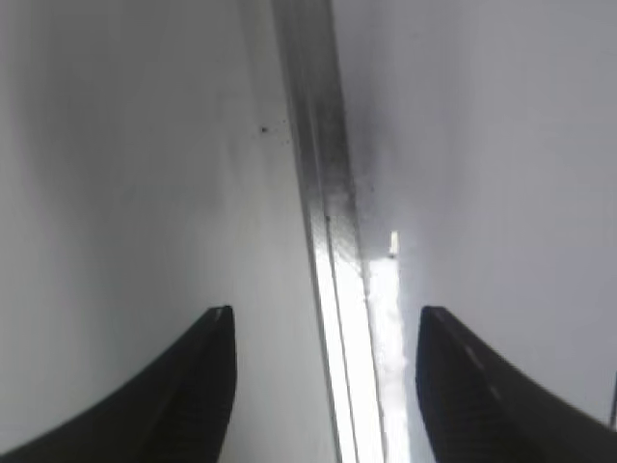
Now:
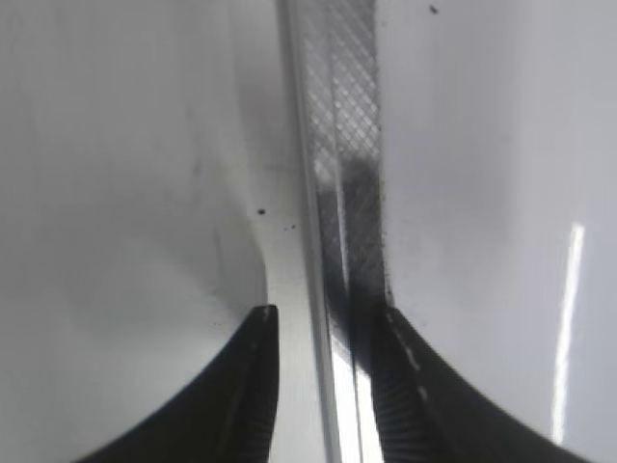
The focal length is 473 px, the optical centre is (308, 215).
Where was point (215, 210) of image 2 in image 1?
[239, 132]
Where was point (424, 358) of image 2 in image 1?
on the gripper
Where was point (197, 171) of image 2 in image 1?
[228, 103]
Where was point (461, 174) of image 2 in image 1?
[411, 108]
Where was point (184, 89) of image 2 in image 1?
[221, 47]
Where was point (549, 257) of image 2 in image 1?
[483, 174]
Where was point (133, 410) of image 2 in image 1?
[181, 276]
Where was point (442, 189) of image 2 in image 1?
[398, 119]
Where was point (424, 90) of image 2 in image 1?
[381, 46]
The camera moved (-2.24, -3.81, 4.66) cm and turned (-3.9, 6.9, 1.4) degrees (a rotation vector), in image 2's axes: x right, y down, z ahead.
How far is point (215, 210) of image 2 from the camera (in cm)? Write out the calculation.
Same point in image 1: (239, 132)
Lens distortion: small
Corrected for the turn = (239, 132) rotated by (3.9, -6.9, -1.4) degrees = (175, 98)
Parallax in y = 98 - 210 = -112 px
Pixels from centre = 98 - 215 = -117 px
Depth = (focal length * move down - pixels from centre * move ahead) / parallax = (473 * (-3.81) - (-117) * 4.66) / (-112) = (-1802.13 - (-545.22)) / (-112) = -1256.91 / (-112) = 11.2 cm
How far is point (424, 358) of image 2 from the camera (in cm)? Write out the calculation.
Same point in image 1: it moves with the camera, so can't triangulate
Depth by eye: about 9.0 cm
